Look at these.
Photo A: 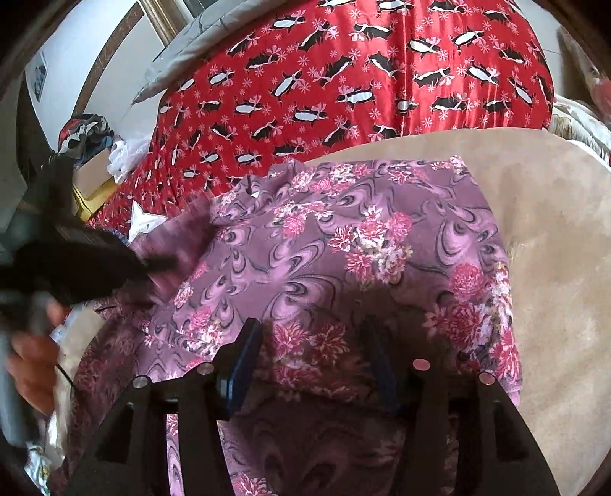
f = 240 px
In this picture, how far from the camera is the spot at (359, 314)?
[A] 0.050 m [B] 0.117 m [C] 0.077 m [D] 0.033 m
B
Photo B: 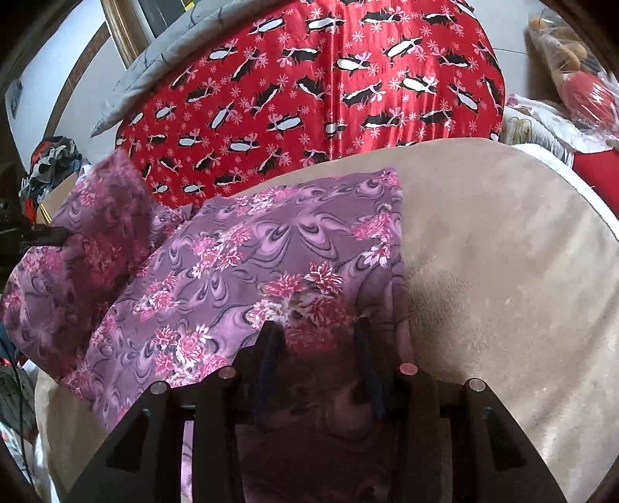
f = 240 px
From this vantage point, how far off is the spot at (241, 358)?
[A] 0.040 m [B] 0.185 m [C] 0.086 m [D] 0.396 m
C
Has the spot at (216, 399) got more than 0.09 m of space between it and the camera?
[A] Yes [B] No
B
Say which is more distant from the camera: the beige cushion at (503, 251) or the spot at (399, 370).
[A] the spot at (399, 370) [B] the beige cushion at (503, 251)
B
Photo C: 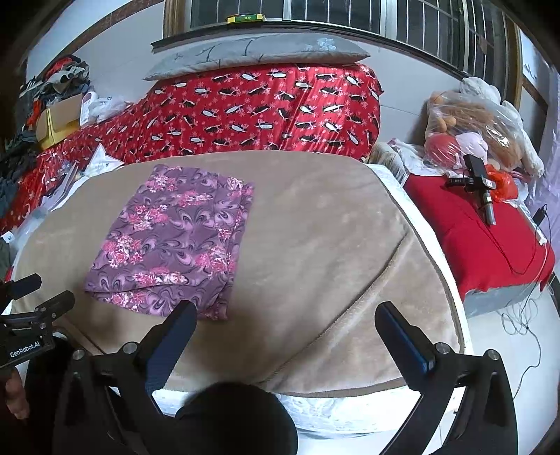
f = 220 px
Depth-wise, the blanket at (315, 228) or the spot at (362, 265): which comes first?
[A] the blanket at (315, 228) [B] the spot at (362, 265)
B
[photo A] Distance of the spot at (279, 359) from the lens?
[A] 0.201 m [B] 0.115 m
B
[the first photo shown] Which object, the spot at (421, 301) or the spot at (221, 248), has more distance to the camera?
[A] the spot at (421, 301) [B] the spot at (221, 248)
B
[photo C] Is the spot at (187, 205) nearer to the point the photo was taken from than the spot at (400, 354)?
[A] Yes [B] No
B
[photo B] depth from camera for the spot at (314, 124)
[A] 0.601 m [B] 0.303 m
B
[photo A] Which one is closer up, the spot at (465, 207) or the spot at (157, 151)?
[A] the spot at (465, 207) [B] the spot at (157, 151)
A
